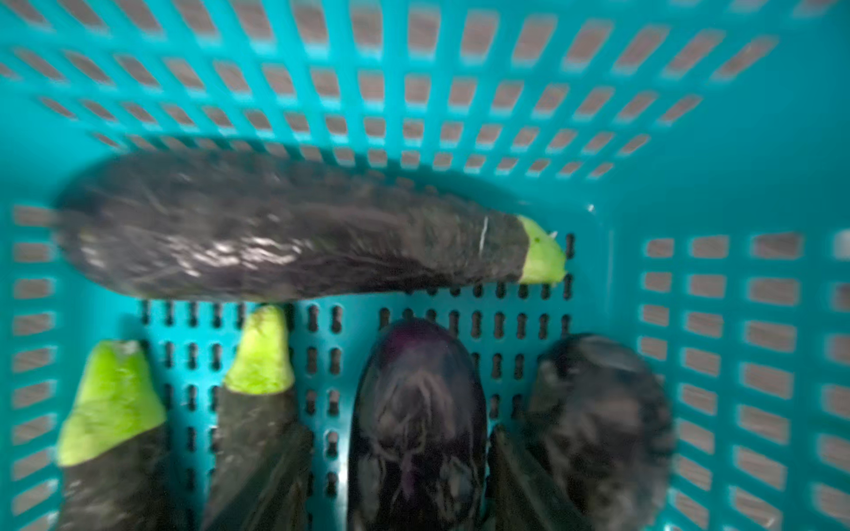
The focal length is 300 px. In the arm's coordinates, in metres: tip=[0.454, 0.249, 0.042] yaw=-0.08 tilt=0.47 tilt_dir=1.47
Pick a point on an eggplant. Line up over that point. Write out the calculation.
Eggplant: pixel (416, 427)
Going straight down, the gripper lands at: (411, 437)
Gap right in the picture ≈ 0.000 m
Gap up in the picture ≈ 0.012 m
Picture right, in the arm's axes = (cos(yaw), sin(yaw)) = (cos(-0.08), sin(-0.08)) = (0.997, -0.080)
Picture up, in the arm's axes = (-sin(yaw), cos(yaw)) = (0.080, 0.997)
Move = gap right × picture right + gap up × picture up = 0.000 × (0.997, -0.080) + 0.012 × (0.080, 0.997) = (0.001, 0.012) m
Target = tip + move = (0.454, 0.249) + (0.001, 0.012) = (0.455, 0.261) m
Length of the move = √(0.001² + 0.012²) = 0.012 m
Lined up to begin with (within 0.02 m)? 0.012 < 0.02, so yes
